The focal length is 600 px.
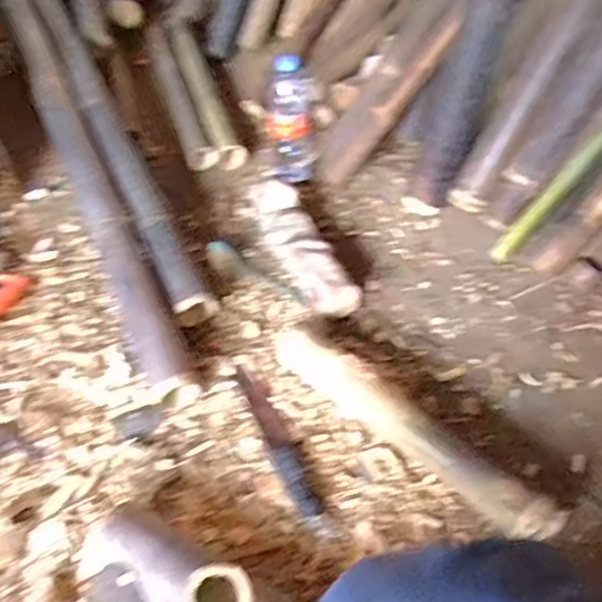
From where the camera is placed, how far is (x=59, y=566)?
2.337ft

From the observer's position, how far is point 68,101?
1.17 metres

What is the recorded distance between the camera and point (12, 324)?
958 mm

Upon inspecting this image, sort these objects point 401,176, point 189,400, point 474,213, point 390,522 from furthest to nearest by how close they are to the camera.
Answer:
point 401,176
point 474,213
point 189,400
point 390,522

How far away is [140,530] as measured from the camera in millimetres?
676

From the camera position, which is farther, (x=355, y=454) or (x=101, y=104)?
(x=101, y=104)

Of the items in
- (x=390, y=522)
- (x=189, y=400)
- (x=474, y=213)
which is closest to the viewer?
(x=390, y=522)

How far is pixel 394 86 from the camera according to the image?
104.2cm

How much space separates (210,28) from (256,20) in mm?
116

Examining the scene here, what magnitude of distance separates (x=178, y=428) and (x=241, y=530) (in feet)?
0.56

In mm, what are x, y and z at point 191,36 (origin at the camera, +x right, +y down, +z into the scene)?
(-268, -649, 1467)

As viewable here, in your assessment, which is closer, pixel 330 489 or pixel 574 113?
pixel 330 489

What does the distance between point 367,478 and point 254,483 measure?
0.14 m

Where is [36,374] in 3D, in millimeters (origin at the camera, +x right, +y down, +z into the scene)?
(-399, 111, 902)

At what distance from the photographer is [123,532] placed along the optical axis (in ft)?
2.20

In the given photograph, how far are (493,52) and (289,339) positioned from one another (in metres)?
0.52

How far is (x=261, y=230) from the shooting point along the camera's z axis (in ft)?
3.29

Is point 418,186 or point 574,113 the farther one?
point 418,186

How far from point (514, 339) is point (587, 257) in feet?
0.56

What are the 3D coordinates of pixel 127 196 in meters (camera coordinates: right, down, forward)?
(-0.302, -0.181, 1.041)

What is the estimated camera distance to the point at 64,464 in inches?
31.10

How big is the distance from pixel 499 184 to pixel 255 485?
23.63 inches

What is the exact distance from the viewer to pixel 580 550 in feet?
2.20
